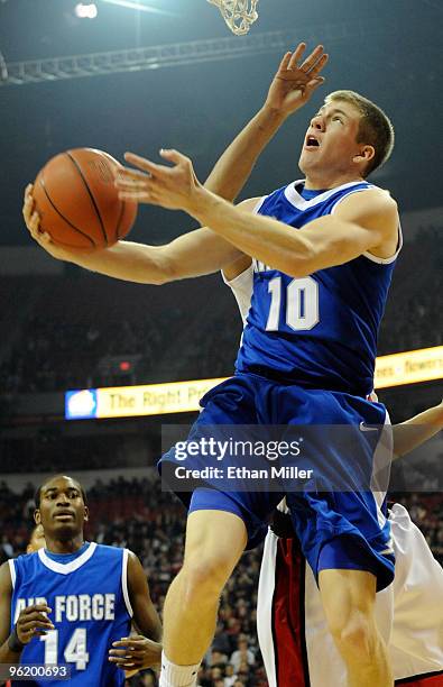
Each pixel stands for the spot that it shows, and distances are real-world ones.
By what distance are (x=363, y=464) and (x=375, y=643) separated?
1.94 feet

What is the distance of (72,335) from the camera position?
71.1ft

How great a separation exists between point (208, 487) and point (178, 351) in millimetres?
18186

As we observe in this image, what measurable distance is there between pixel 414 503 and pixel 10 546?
23.6 ft

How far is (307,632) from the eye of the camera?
3.31m

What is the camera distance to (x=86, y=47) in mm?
15156

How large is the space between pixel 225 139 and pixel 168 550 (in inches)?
329

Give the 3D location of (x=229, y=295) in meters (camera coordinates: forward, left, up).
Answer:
(21.70, -0.18, 1.11)

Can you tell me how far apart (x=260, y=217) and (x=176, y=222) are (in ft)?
64.6

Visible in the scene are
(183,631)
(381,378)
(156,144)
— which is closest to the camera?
(183,631)

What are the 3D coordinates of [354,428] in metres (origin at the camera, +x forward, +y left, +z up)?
(3.06, -0.44, -0.28)

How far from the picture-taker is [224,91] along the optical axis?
18.0 metres

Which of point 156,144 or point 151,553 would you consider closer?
point 151,553

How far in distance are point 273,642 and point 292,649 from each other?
3.1 inches

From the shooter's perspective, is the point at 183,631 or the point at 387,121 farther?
the point at 387,121

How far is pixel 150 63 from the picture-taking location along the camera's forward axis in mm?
14336

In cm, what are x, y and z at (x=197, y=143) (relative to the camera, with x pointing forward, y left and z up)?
(1931, 49, 417)

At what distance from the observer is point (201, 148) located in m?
19.3

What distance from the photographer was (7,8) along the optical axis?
14.0 m

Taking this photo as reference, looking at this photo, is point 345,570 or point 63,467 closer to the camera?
point 345,570

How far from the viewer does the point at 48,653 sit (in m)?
4.42

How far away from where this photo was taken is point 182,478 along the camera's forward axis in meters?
3.04

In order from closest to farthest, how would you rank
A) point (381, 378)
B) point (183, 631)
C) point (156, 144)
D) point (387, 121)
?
point (183, 631) < point (387, 121) < point (381, 378) < point (156, 144)
